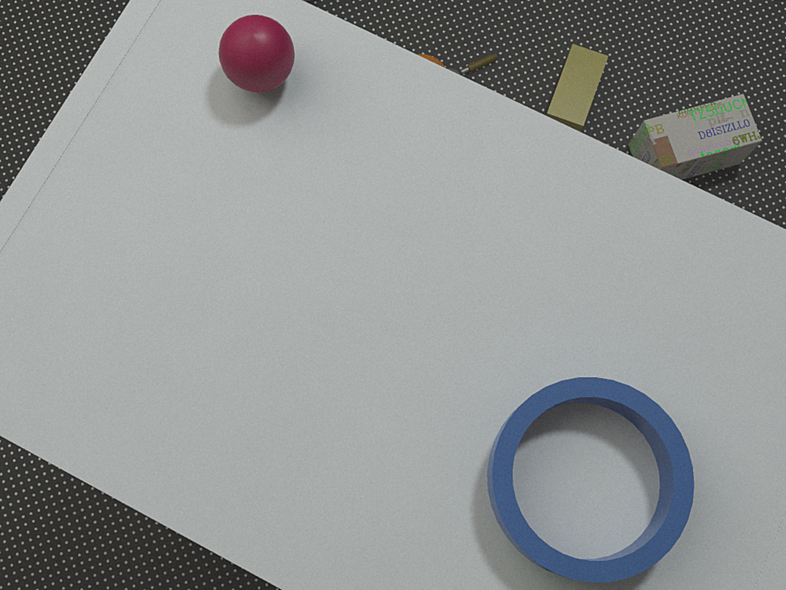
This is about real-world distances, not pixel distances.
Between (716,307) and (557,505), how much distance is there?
132 mm

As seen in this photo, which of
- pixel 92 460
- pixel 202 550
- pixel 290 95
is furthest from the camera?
pixel 202 550

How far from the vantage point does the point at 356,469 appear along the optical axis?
18.69 inches

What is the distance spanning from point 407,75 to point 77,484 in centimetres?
75.9

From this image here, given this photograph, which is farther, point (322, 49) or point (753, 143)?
point (753, 143)

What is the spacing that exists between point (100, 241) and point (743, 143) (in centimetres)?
84.6

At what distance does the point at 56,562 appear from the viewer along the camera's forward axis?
3.529ft

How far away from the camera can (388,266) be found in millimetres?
499

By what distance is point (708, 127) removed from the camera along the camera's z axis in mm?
1120

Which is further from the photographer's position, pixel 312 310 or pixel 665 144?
pixel 665 144

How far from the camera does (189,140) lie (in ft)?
1.688

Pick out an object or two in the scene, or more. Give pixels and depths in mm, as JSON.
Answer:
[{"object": "ball", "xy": [256, 53], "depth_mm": 485}, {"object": "plug", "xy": [480, 64], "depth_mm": 1209}]

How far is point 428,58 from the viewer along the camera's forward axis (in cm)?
115.5

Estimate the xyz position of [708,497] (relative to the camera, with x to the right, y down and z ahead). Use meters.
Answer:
(0.156, 0.100, 0.472)

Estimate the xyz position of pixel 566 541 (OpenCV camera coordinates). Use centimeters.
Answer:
(8.4, 12.0, 46.7)

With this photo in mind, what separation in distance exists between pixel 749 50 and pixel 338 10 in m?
0.529

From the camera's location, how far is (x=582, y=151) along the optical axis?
51.4cm

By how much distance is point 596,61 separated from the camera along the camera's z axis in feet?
3.900
